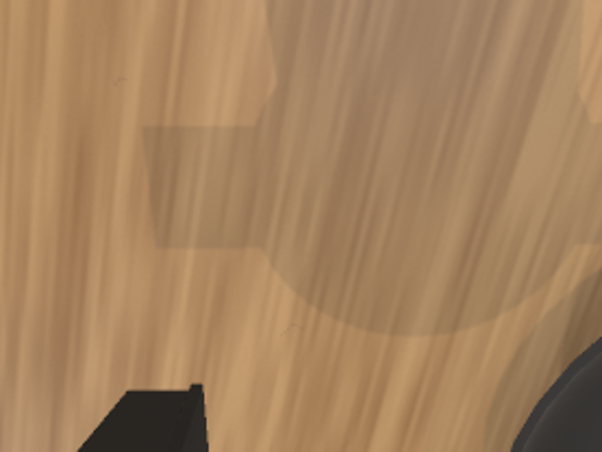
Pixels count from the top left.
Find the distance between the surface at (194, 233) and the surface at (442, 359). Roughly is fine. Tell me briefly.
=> Roughly 8 cm.
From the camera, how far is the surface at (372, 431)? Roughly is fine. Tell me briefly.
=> It's about 22 cm away.
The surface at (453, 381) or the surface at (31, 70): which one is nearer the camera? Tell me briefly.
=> I'd say the surface at (31, 70).
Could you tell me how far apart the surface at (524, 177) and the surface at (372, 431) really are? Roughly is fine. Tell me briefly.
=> Roughly 9 cm.
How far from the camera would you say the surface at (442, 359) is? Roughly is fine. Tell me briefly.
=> Roughly 21 cm.
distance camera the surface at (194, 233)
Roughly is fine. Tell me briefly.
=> I'd say 20 cm.
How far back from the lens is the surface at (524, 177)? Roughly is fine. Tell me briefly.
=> Roughly 19 cm.
